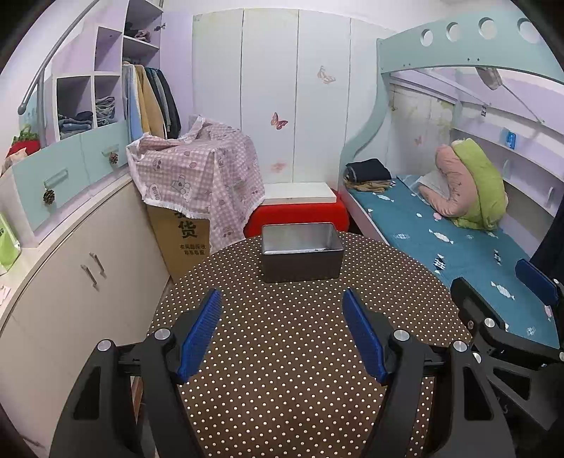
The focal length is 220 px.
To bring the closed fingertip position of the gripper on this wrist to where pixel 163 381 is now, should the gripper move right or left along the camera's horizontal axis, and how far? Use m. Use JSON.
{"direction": "left", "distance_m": 0.039}

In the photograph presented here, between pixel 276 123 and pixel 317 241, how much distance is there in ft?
4.38

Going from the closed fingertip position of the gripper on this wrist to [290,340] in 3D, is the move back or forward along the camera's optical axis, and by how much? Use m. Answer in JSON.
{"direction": "forward", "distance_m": 0.168}

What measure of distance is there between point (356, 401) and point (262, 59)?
180.4 cm

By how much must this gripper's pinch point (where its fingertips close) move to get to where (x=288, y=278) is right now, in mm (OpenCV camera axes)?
(9, 42, 265)

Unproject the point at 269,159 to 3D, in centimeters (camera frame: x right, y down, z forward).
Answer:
(-11.0, -60.5, 163.3)

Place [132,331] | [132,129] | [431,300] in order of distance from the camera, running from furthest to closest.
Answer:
[132,129]
[132,331]
[431,300]

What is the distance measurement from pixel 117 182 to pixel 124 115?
0.39 meters

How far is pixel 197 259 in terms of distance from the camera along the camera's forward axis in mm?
1186

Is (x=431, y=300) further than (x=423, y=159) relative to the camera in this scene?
No

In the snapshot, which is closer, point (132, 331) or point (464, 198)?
point (132, 331)

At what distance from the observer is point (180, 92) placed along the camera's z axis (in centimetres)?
119.0

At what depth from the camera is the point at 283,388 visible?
0.23 metres

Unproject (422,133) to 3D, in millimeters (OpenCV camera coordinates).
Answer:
(1257, -932, 1520)

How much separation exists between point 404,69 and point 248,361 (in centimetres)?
163.5

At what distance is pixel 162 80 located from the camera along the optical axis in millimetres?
1012

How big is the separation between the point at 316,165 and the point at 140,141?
1301 millimetres

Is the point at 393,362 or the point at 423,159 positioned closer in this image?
the point at 393,362

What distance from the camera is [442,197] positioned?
124.1 centimetres

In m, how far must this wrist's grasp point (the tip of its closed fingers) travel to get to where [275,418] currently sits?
0.20

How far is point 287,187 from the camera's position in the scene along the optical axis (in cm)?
164.9

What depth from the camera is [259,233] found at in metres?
1.56

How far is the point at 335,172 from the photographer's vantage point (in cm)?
173.3

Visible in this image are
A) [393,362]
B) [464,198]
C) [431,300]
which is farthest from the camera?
[464,198]

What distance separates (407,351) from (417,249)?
42.18 inches

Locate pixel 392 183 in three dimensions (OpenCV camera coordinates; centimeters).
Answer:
(92.0, -44.8, 164.5)

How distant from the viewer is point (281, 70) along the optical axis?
1252 millimetres
